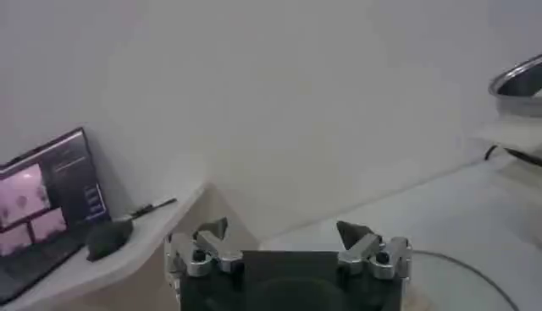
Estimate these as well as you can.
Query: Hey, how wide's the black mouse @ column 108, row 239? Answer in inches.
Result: 3.1 inches
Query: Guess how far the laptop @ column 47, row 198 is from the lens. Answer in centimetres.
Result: 69.9 centimetres
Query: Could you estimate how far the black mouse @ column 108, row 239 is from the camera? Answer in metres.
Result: 0.440 metres
